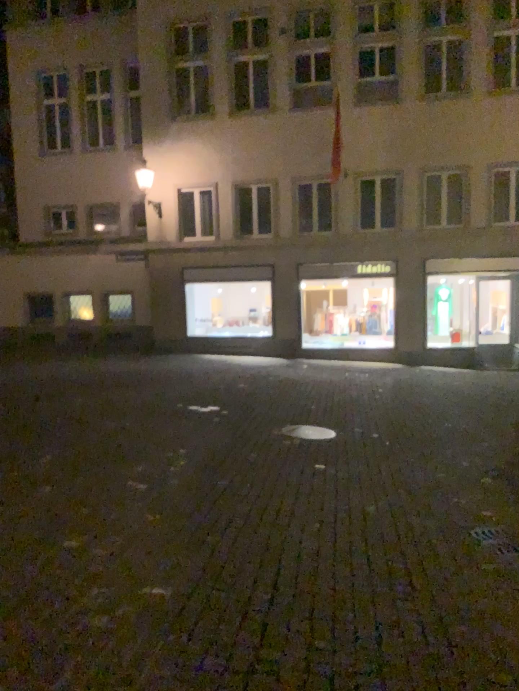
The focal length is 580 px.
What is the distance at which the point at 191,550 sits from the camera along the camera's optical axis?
12.6 ft

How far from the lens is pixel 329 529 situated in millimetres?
4328

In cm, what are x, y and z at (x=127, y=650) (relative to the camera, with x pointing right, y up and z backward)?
(-61, -145, -269)

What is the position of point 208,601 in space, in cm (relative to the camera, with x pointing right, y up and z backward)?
(-27, -144, -316)

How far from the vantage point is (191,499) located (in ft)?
16.0

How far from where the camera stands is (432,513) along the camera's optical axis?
474 cm

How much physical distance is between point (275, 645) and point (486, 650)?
1.01 metres

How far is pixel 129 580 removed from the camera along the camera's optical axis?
11.0 feet

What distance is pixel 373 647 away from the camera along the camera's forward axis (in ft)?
9.11

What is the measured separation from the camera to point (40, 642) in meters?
2.71

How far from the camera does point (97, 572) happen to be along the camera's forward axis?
3438 millimetres

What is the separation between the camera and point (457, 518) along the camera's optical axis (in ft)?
15.2

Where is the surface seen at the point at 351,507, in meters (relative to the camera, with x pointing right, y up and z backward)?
(0.78, -1.42, -4.83)

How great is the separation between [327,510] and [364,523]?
1.26 ft
